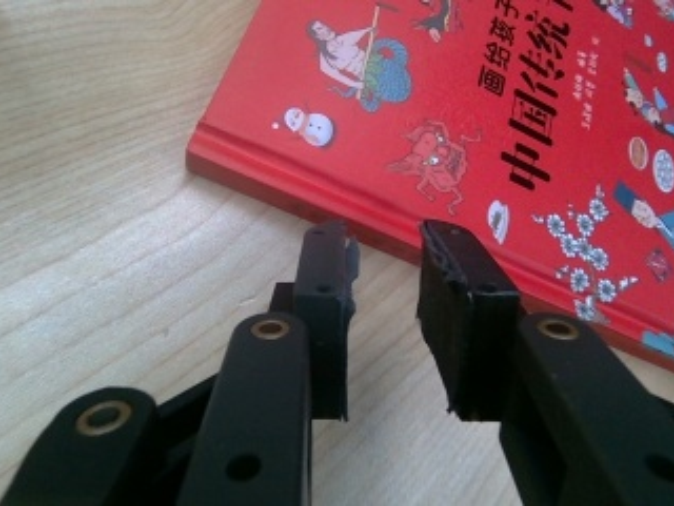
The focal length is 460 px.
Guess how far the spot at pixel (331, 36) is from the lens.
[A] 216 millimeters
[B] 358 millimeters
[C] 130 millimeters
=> [C] 130 millimeters
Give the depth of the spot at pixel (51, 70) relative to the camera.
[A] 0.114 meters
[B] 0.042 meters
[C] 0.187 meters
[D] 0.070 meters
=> [A] 0.114 meters
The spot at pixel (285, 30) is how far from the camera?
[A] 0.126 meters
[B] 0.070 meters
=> [A] 0.126 meters
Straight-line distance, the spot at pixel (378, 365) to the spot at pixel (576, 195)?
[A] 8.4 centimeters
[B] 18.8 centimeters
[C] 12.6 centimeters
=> [A] 8.4 centimeters
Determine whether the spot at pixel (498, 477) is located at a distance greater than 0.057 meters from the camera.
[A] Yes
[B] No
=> [A] Yes
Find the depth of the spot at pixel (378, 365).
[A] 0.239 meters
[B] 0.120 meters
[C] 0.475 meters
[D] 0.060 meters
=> [B] 0.120 meters
